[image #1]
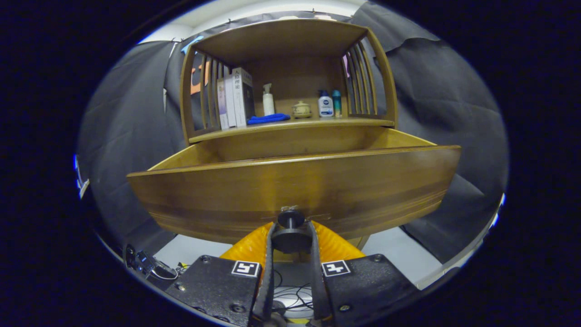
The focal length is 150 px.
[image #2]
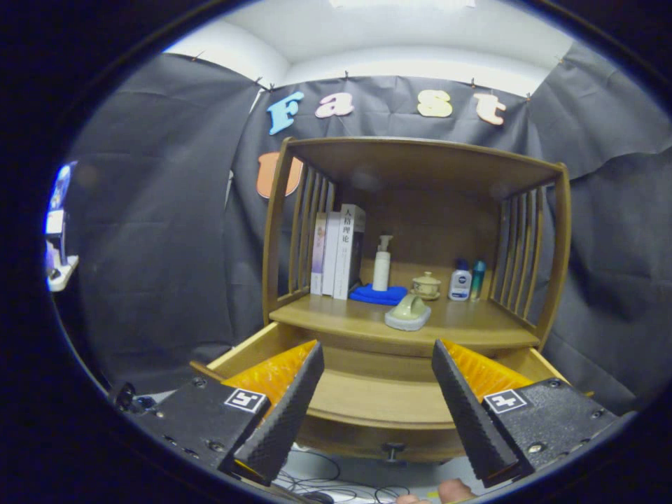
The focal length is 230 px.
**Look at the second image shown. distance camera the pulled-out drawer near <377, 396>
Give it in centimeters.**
29.7

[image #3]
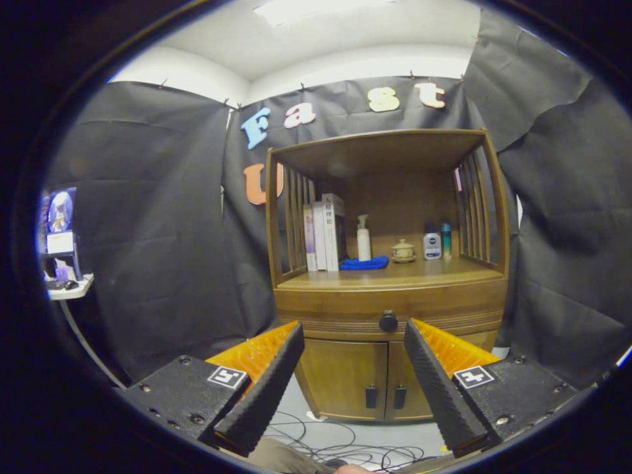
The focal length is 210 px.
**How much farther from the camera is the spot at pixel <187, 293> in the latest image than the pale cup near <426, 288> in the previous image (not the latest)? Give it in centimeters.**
55.6

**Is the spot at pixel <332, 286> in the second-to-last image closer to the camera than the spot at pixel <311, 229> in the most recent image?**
Yes.

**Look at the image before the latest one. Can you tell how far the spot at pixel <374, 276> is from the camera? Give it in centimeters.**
63.5

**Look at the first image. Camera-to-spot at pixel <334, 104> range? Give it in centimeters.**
56.5

